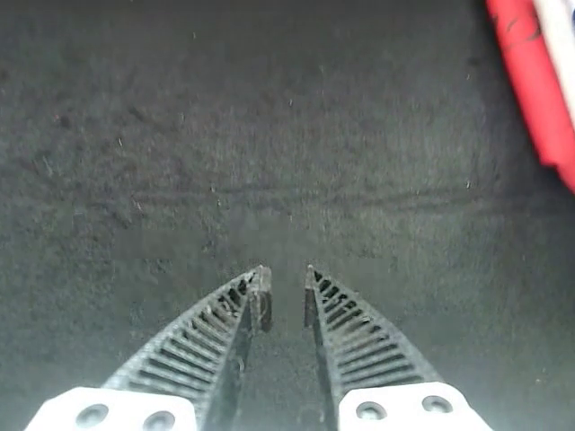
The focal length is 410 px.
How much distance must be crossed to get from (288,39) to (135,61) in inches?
3.67

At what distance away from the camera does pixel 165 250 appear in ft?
0.64

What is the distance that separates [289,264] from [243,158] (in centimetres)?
6.3

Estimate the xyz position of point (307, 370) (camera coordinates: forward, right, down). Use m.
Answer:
(0.171, 0.010, 0.067)

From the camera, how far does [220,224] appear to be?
20.0 centimetres

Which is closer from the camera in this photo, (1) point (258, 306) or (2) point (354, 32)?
(1) point (258, 306)

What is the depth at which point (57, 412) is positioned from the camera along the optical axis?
7.2 centimetres

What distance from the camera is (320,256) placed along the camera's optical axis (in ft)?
0.62

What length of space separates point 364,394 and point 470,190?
149 mm

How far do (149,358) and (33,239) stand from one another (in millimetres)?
150

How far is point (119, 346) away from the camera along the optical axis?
18.0cm

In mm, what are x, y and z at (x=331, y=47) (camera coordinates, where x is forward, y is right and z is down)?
(240, 28, -96)

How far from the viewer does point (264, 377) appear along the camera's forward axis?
171 millimetres

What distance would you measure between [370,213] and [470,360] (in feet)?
0.25

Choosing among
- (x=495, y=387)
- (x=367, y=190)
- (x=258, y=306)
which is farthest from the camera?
(x=367, y=190)

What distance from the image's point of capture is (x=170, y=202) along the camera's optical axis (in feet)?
0.68

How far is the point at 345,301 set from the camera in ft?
0.36

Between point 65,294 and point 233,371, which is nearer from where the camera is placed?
point 233,371

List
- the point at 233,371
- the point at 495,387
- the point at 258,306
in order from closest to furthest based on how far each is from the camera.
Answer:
the point at 233,371 → the point at 258,306 → the point at 495,387

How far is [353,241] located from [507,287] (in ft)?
0.22

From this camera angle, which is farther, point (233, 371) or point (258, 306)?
point (258, 306)

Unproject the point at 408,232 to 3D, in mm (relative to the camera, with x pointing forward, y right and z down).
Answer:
(192, 59, 10)

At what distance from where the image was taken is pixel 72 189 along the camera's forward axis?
0.700 feet
